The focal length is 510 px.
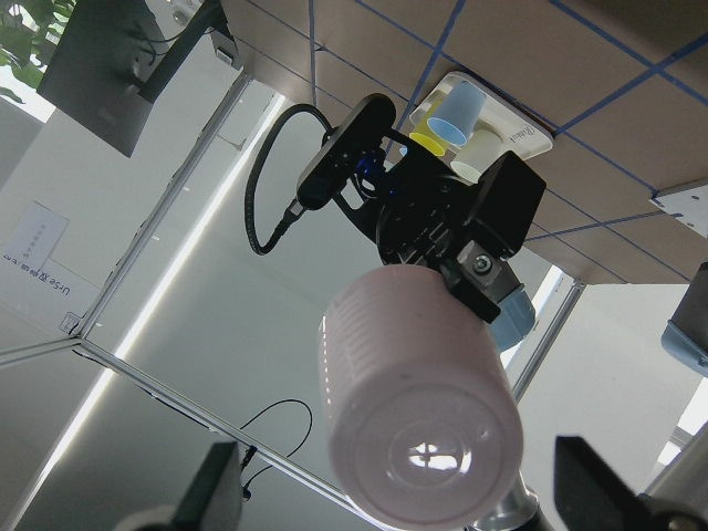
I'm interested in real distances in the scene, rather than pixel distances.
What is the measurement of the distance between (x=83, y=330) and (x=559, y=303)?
1.423 meters

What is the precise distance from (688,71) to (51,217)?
281.5 centimetres

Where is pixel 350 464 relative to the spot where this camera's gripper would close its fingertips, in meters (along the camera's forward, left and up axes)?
(0.013, 0.014, -0.009)

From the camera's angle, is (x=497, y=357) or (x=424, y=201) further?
(x=424, y=201)

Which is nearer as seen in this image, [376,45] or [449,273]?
[449,273]

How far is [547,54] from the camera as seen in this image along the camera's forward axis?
2.242ft

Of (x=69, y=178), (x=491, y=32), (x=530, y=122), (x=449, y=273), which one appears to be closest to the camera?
(x=449, y=273)

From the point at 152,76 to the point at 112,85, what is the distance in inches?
4.00

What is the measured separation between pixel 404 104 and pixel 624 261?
2.091ft

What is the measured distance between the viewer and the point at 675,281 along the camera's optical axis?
3.776 feet

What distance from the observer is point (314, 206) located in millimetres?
349

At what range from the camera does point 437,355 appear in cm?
16.9

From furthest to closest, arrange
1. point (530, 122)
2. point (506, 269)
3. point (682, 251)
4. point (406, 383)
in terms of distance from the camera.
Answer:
1. point (682, 251)
2. point (530, 122)
3. point (506, 269)
4. point (406, 383)

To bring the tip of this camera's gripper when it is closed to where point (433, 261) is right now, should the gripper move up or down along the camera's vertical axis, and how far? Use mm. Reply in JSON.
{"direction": "up", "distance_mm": 60}

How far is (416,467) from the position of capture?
176mm

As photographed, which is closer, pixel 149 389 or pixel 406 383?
pixel 406 383

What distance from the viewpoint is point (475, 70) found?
81.3 centimetres

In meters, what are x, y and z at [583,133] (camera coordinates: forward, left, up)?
(0.808, -0.357, 0.208)

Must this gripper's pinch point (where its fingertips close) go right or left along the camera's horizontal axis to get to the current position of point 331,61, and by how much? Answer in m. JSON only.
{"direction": "left", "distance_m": 0.065}

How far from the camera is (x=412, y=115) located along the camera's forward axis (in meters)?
1.089

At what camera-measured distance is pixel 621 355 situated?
105.96 inches

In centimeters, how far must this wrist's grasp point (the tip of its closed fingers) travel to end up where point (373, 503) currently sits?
3.0

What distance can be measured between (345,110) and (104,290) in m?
0.855

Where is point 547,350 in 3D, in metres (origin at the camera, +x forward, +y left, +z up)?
(1.591, -0.589, -0.261)

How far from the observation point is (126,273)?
1498 millimetres

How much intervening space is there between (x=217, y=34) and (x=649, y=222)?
1.135 meters

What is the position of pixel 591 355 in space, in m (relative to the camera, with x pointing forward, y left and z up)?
(2.686, -1.227, -0.470)
